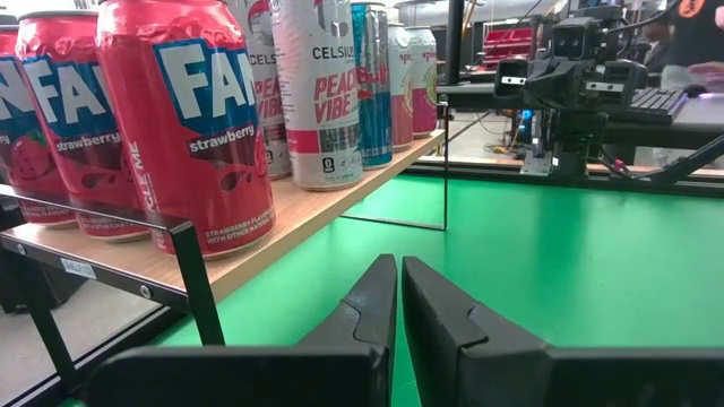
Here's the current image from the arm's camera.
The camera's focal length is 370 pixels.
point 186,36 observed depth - 0.148 m
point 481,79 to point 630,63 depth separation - 0.788 m
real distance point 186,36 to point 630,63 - 0.519 m
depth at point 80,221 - 0.216 m
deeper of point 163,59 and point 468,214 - point 468,214
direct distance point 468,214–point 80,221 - 0.498 m
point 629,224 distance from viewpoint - 0.509 m
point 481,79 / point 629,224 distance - 0.864 m
